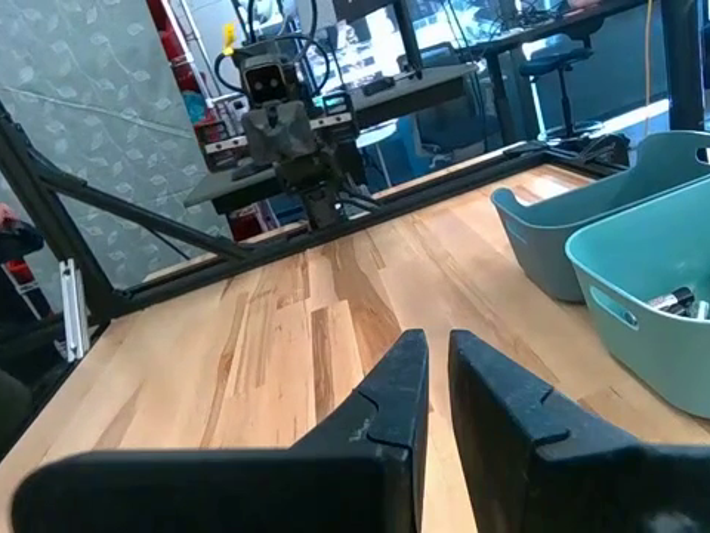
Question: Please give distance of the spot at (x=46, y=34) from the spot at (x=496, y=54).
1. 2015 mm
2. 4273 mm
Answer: 1

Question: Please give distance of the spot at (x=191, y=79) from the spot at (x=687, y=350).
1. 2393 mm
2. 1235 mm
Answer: 1

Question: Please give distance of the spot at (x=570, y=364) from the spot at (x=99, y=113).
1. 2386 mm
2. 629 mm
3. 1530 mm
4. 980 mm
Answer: 1

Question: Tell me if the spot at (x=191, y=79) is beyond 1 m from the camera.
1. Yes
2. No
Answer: 1

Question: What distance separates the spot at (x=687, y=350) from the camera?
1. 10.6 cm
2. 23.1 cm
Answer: 2

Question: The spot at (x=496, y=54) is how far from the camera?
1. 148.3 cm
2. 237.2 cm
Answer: 2

